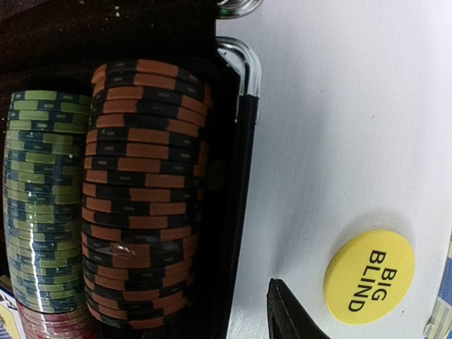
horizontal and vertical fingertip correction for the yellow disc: right: 7 cm; up: 1 cm
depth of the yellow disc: 9 cm
